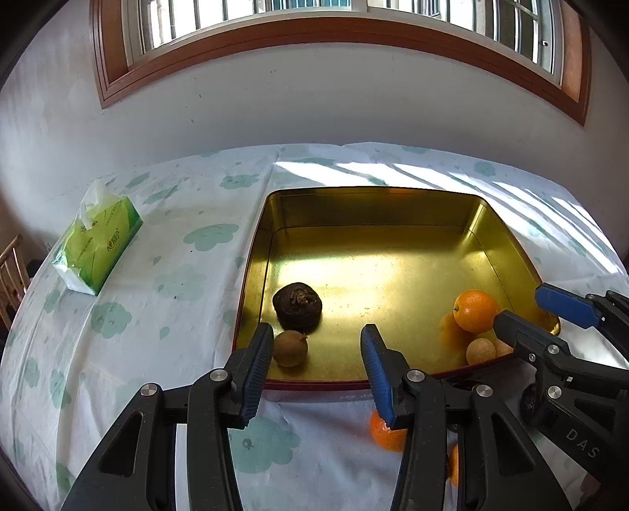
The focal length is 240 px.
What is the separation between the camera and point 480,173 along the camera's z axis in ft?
1.18

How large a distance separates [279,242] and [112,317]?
20.4 centimetres

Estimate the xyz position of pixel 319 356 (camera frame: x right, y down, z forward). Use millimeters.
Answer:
(3, 65, 165)

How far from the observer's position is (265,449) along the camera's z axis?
121 millimetres

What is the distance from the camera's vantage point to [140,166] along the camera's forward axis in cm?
57.8

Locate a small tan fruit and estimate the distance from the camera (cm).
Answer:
[290, 348], 15.2 cm

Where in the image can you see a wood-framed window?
(315, 39)

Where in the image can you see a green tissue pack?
(98,244)

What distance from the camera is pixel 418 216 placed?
0.24 meters

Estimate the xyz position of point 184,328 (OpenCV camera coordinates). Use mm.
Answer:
(-113, 53, 181)

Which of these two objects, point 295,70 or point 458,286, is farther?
point 295,70

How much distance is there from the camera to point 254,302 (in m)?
0.17

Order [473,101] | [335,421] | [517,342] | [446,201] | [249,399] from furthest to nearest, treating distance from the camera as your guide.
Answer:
1. [473,101]
2. [446,201]
3. [335,421]
4. [517,342]
5. [249,399]

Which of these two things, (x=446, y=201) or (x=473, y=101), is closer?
(x=446, y=201)

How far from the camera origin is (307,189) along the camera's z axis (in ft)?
0.73

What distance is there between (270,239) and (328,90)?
428 millimetres

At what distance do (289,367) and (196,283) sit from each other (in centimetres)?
12.4

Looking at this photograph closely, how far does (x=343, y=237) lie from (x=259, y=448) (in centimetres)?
20.4

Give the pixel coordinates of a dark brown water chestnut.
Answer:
(297, 305)

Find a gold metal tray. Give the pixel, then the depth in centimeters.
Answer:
[377,208], 23.9 centimeters

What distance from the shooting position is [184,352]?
16.6cm

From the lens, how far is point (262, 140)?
540 millimetres
